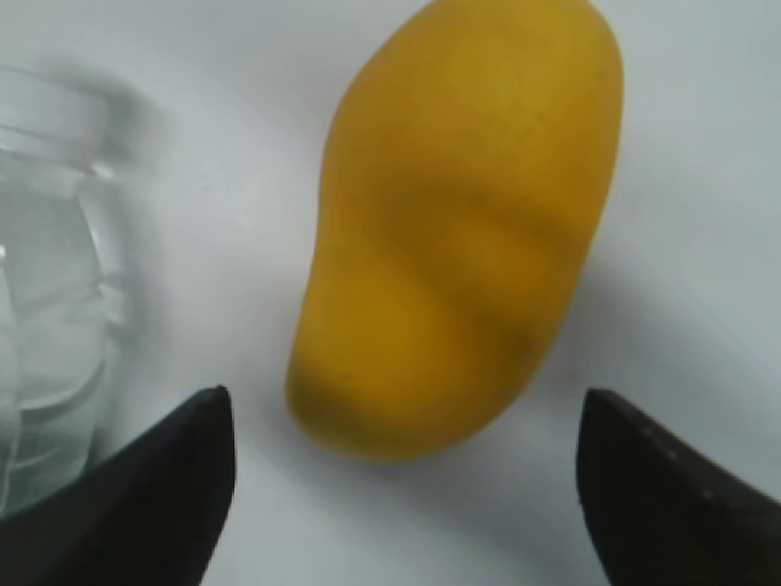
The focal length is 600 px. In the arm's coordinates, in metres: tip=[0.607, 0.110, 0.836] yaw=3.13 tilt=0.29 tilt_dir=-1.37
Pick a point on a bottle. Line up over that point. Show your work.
Bottle: at (53, 125)
Where the gripper would land: (411, 364)
Gap right in the image ≈ -0.103 m
Gap up in the image ≈ 0.069 m
Image right, in the arm's axes = (cos(yaw), sin(yaw)) = (cos(3.13), sin(3.13)) = (-1.000, 0.012)
Image up, in the arm's axes = (-sin(yaw), cos(yaw)) = (-0.012, -1.000)
Move = gap right × image right + gap up × image up = -0.103 × (-1.000, 0.012) + 0.069 × (-0.012, -1.000) = (0.102, -0.070) m
Target = tip + move = (0.607, 0.110) + (0.102, -0.070) = (0.709, 0.040) m
Distance to move = √(0.102² + (-0.070)²) = 0.124 m
Lined up to begin with (within 0.02 m)? 0.124 ≥ 0.02, so no
